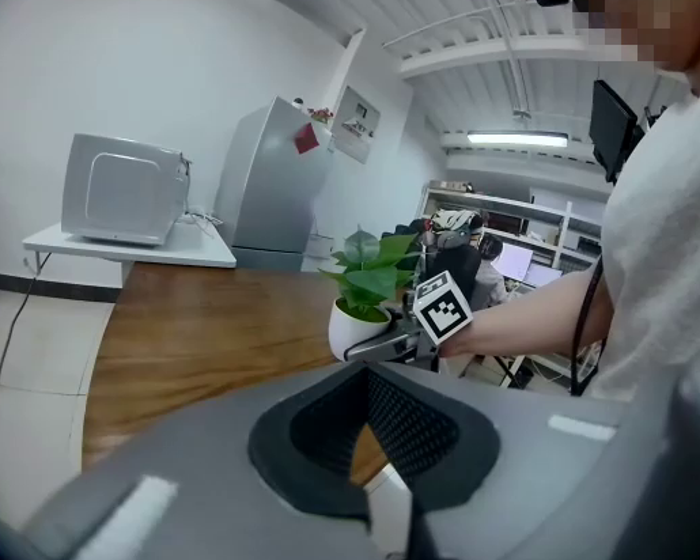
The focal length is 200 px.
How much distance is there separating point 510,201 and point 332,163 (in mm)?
2159

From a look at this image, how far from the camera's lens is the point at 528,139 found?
141.2 centimetres

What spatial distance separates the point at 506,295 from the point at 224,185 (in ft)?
6.822

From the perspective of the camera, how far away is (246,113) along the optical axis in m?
1.130

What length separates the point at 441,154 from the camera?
2.794 metres

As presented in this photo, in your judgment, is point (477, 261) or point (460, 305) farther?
point (477, 261)

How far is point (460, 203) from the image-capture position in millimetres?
2723

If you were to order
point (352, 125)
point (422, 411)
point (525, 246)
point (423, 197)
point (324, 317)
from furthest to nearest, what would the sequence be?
point (423, 197)
point (525, 246)
point (352, 125)
point (324, 317)
point (422, 411)

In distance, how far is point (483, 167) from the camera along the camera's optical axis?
2.617 m

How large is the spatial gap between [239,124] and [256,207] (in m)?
0.715

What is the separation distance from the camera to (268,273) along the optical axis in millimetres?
612

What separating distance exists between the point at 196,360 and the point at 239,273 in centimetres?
35.5

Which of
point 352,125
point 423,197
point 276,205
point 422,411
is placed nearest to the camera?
point 422,411

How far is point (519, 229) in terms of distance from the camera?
3.762 metres

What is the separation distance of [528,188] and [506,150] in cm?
73.4

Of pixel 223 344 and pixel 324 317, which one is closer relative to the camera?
pixel 223 344

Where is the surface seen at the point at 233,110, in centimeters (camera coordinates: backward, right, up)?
(-107.2, -85.1, 117.8)

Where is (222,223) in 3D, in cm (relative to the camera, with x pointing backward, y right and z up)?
(-108.7, -76.2, 32.3)

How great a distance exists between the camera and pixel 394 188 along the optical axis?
92.88 inches

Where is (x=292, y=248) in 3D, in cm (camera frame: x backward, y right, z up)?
(-129.2, -37.0, 20.3)

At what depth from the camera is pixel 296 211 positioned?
1198mm

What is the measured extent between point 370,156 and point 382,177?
28.0 centimetres

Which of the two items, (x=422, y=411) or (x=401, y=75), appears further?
(x=401, y=75)
